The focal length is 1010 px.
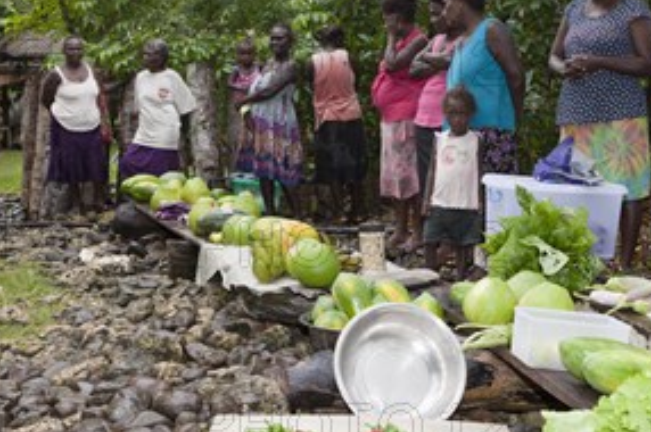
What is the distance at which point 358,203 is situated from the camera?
9751mm

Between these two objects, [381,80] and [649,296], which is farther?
[381,80]

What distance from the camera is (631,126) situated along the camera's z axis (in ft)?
17.2

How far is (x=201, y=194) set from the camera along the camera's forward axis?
27.8 ft

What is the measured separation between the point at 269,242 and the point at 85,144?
16.7ft

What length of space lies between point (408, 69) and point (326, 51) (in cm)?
181

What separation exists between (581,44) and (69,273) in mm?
4417

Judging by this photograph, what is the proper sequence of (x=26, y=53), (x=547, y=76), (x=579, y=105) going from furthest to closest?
(x=26, y=53)
(x=547, y=76)
(x=579, y=105)

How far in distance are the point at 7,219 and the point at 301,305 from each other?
684 centimetres

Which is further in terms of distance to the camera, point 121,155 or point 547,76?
point 121,155

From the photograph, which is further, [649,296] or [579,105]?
[579,105]

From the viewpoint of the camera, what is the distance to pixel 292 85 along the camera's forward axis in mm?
9255

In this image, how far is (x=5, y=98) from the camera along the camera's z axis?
27.5 meters

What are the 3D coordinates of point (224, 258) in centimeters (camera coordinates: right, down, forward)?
(-62, 25, 636)

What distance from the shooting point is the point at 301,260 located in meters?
5.47

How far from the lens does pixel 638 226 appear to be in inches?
220

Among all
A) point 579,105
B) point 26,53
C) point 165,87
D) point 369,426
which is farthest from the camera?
point 26,53

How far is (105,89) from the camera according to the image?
1115 centimetres

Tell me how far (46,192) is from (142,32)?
194 centimetres

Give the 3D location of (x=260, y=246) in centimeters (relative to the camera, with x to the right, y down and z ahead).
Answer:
(-36, 17, 574)

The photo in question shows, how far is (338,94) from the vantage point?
8990 mm

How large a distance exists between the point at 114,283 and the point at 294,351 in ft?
7.88

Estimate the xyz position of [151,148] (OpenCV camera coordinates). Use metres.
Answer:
(-1.67, -0.66, 9.92)
